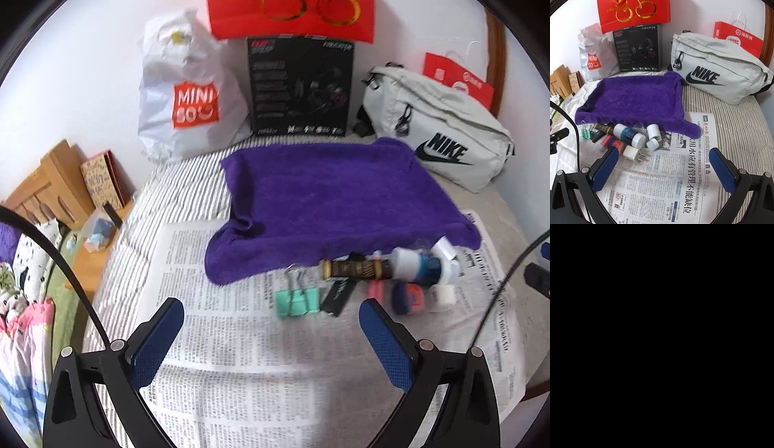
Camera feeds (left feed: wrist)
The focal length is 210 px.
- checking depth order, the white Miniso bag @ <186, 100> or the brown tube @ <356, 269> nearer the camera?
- the brown tube
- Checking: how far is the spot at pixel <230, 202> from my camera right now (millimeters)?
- 259 millimetres
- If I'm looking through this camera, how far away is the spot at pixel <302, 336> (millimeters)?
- 187 millimetres
